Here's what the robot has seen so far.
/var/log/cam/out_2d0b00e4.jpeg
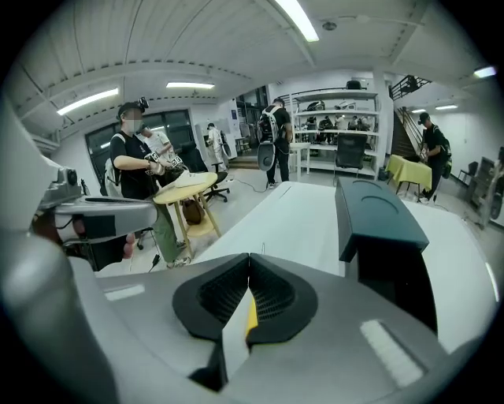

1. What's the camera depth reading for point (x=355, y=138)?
Approx. 4.8 ft.
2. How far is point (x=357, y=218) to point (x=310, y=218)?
Approx. 0.4 ft.
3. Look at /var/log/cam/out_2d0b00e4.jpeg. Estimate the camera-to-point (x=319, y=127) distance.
Approx. 7.3 ft.
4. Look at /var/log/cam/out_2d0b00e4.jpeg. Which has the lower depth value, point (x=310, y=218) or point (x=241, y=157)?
Point (x=310, y=218).
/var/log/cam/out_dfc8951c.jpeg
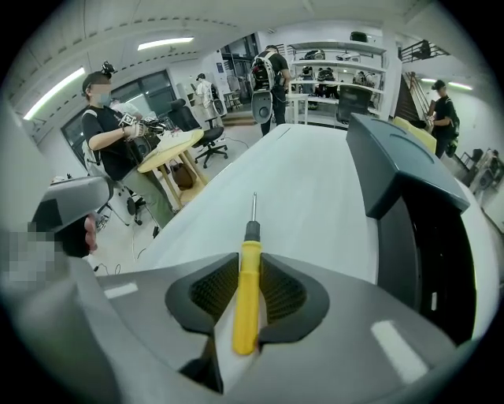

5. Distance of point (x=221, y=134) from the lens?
Approx. 5.9 ft.
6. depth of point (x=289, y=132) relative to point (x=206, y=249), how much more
Approx. 0.6 ft.
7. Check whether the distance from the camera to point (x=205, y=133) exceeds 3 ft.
Yes.
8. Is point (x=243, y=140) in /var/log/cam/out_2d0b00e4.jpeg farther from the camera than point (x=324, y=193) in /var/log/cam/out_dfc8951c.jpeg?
Yes.
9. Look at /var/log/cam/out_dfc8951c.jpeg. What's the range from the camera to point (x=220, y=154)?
Approx. 7.2 ft.
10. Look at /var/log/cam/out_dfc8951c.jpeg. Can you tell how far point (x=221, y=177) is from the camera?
Approx. 0.7 ft.
